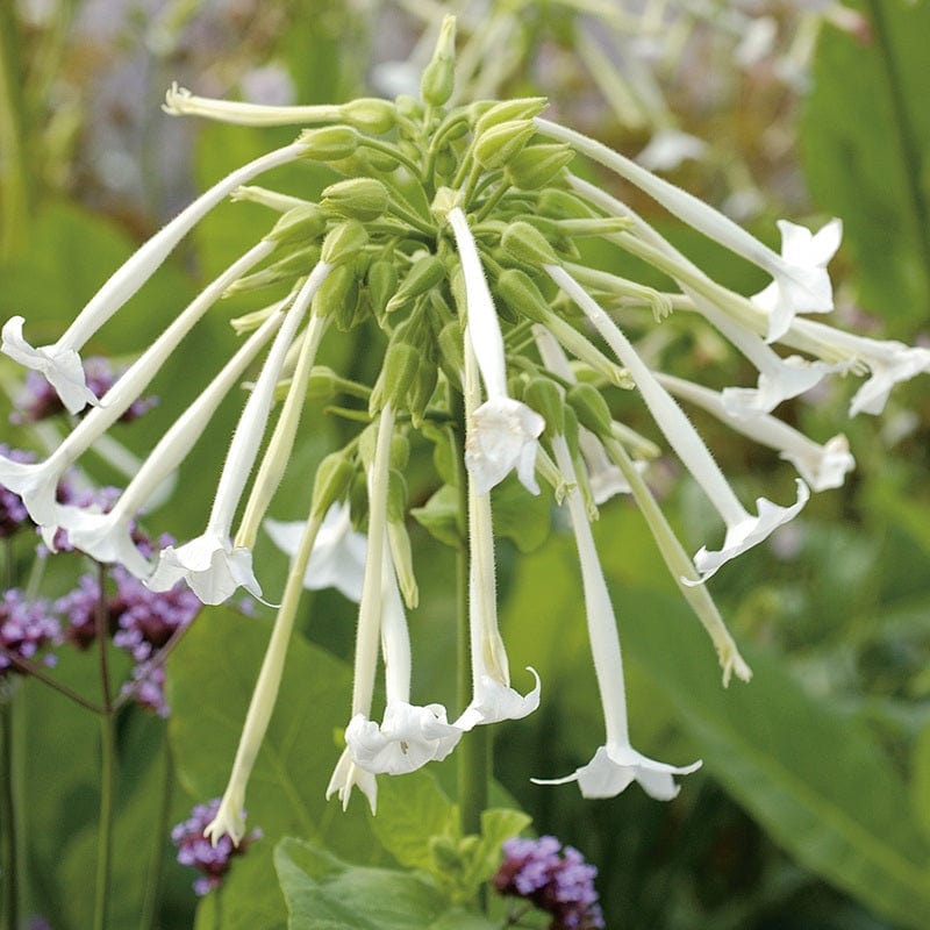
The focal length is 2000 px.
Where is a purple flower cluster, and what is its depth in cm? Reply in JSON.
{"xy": [131, 626], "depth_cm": 46.9}
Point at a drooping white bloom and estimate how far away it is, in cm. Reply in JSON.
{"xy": [485, 612], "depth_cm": 37.8}
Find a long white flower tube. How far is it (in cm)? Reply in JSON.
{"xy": [369, 613], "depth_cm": 38.9}
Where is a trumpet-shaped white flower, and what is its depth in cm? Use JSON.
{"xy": [609, 673], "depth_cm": 40.8}
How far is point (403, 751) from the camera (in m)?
0.365
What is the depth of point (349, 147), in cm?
40.2
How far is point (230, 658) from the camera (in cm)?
47.2
